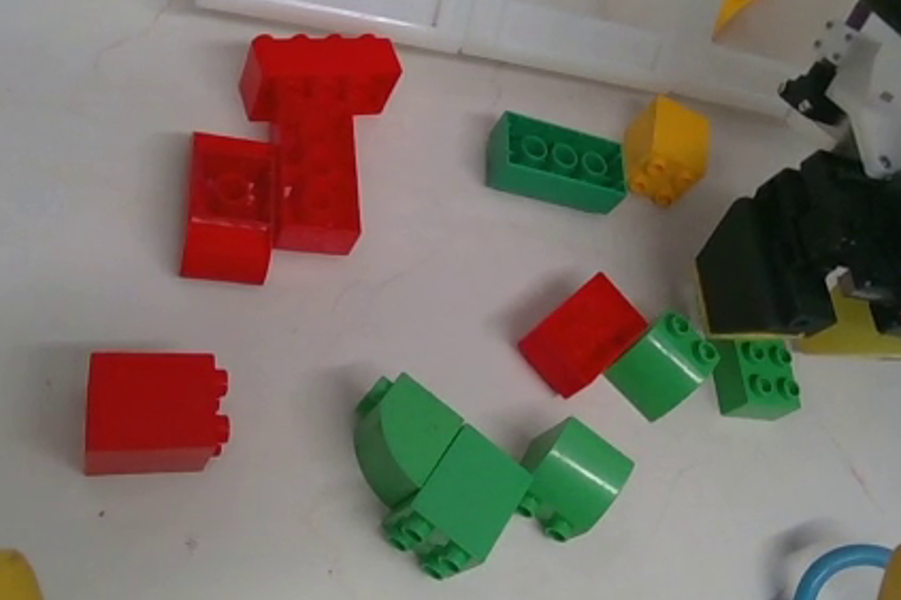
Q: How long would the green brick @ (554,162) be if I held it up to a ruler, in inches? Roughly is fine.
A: About 3 in
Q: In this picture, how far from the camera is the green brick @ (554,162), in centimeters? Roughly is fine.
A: About 39 cm
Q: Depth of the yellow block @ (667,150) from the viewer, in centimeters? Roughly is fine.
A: About 41 cm
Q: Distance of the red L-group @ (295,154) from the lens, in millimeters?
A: About 334 mm
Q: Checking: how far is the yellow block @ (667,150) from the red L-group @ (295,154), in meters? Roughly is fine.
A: About 0.19 m
